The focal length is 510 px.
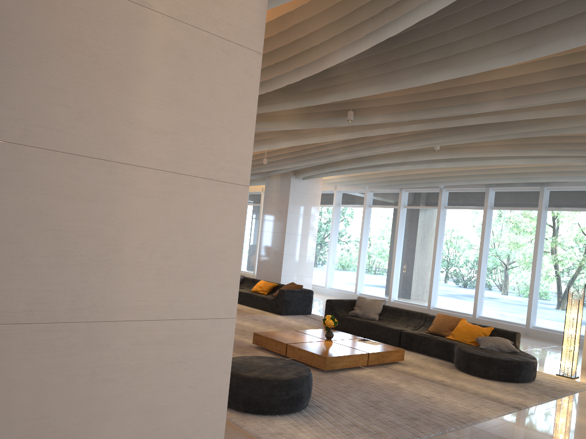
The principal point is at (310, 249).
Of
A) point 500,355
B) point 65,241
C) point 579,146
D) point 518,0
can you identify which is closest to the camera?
point 65,241

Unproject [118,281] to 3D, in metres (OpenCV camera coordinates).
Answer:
(-0.76, 0.13, 2.01)

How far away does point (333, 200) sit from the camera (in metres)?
17.3

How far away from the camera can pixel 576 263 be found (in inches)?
446

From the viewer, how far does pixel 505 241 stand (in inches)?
496

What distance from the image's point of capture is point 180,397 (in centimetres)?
223

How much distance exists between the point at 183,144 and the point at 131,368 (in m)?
0.95

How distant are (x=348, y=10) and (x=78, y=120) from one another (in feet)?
11.2

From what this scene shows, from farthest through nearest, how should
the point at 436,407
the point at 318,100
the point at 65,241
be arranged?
the point at 318,100
the point at 436,407
the point at 65,241

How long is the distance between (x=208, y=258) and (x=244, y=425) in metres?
2.58

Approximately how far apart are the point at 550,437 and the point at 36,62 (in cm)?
518

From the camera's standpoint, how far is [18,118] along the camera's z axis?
68.6 inches

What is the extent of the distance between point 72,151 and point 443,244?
12.9 metres

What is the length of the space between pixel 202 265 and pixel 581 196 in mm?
11270

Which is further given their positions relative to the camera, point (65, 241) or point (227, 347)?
point (227, 347)

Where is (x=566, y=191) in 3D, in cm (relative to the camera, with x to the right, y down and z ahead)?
(585, -130, 1161)

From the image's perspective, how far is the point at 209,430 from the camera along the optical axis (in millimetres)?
2342

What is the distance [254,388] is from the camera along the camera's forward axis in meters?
4.63

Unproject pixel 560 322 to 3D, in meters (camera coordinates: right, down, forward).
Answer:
(5.67, 1.66, 11.50)

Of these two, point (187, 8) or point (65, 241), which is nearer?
point (65, 241)

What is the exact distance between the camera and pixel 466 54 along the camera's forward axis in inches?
199

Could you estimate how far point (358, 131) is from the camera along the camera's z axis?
8536mm

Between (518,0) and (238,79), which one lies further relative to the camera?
(518,0)
